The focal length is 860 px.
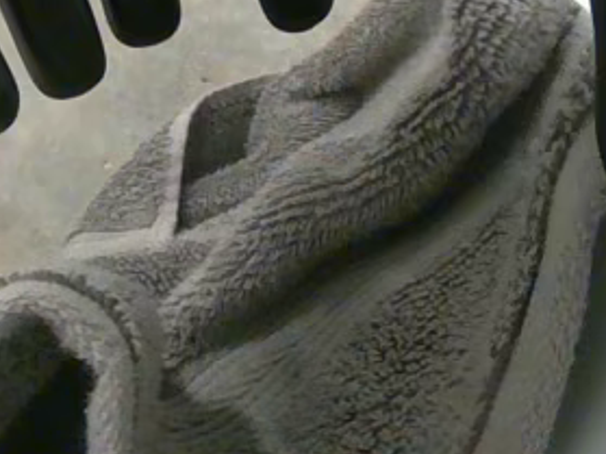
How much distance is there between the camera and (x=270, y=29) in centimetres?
45.2

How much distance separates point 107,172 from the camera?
1.426ft

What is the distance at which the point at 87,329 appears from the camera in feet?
0.380

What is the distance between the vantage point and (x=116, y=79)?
434 millimetres

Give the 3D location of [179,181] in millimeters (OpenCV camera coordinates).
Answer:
(-50, -18, 339)

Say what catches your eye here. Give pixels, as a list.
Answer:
- grey towel [311, 383]

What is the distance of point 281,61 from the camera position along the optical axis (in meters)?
0.454

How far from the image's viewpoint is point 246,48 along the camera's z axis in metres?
0.449

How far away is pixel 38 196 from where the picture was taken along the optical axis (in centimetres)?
42.7

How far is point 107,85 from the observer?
0.433m

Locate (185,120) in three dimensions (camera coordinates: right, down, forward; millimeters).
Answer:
(-48, -44, 348)
